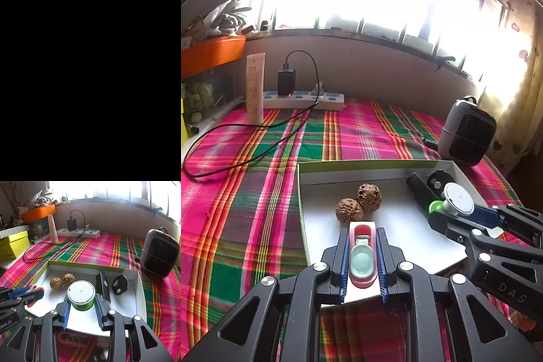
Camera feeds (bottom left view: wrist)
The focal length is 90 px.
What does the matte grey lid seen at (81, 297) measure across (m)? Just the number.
0.031

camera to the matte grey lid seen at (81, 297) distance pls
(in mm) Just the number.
97

